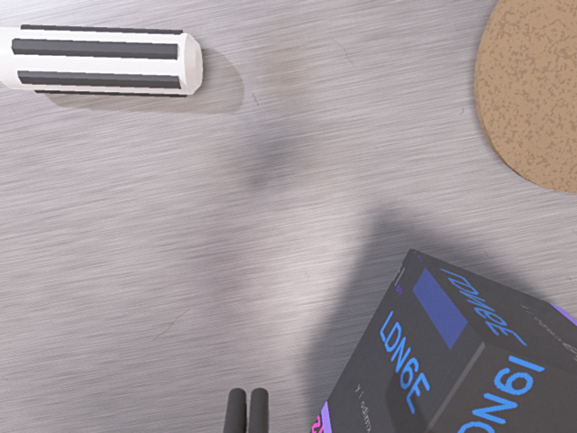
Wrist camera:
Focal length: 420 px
Depth check: is the spot at (155, 187) in front of the box seen at (457, 360) from the camera's point of view?
Answer:
no
Depth check: is the spot at (380, 148) in front of the screwdriver seen at (100, 60) from the camera's point of view?
Answer:
no
Depth check: is the spot at (447, 188) in front of the spot at (187, 386) from the camera's point of view?
Answer:
yes
Depth check: is the spot at (224, 185) in front of the spot at (121, 72) from the camera's point of view?
Answer:
no
What distance is the spot at (20, 210) from the camera at (cm)? Digits only.
Answer:
16.6
Distance from the screwdriver seen at (100, 60) to the spot at (380, 148) (cm)? Digits only.
Answer:
10.2
How far apart are the box seen at (457, 360) and the spot at (155, 187) in real space, point to point (cm)? Digits only.
Answer:
12.2
